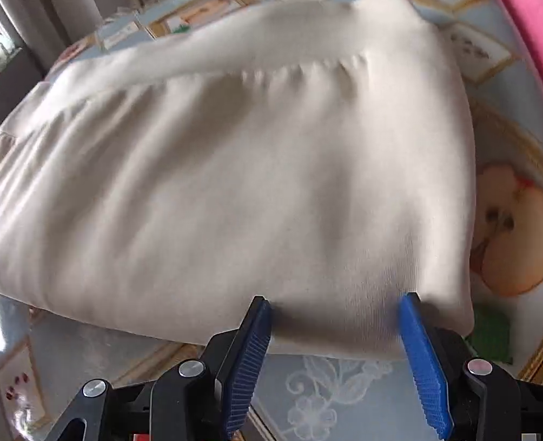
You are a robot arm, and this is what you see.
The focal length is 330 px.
depth from camera for the point at [161, 240]
Use centimeters. No need to be exact. Tell me briefly.
Maybe 15 centimetres.
depth from camera for the point at [350, 213]
Use centimeters. No need to be exact. Tell me briefly.
Maybe 13 centimetres.
depth from camera for the point at [144, 105]
Use centimeters. No need to be exact. Tell me briefly.
Maybe 19 centimetres.
depth from camera for the point at [217, 248]
Use centimeters. No need to be exact. Tell me briefly.
Maybe 14 centimetres.
depth from camera for the point at [136, 275]
Use centimeters. No need to be exact. Tell me briefly.
Maybe 15 centimetres.
